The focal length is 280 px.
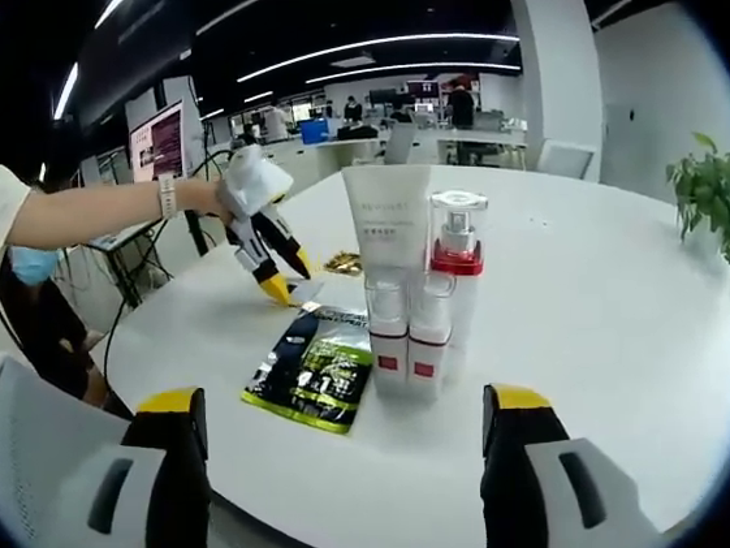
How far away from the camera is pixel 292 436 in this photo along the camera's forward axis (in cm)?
20.0

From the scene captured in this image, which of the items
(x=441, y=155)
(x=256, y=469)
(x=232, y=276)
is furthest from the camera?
(x=441, y=155)

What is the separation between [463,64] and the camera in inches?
150.84

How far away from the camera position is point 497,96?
4.011 meters

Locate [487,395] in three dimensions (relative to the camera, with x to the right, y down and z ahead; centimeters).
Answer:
(5.1, 5.0, 9.8)

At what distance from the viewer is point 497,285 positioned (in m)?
0.346

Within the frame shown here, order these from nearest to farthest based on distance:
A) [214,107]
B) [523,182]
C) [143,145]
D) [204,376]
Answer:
[204,376]
[143,145]
[523,182]
[214,107]

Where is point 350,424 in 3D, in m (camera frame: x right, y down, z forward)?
(-0.010, 0.127, 0.207)

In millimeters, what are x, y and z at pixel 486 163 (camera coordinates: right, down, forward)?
(1459, -1298, 2865)

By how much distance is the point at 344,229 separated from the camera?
21.90 inches

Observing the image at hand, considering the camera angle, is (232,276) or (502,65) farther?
(502,65)

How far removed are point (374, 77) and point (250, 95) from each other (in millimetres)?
2503

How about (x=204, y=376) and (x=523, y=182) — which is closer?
(x=204, y=376)

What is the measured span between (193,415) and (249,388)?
189mm

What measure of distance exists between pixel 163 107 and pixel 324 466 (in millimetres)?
865

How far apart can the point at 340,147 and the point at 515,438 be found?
2.981 metres

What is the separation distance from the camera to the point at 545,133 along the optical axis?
1921mm

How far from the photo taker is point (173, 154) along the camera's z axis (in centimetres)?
49.7

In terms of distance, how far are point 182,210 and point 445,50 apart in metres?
5.647

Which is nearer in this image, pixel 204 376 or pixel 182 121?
pixel 204 376

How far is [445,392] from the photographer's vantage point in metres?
0.226

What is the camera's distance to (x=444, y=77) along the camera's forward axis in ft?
13.513

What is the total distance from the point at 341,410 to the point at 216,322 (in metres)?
0.229
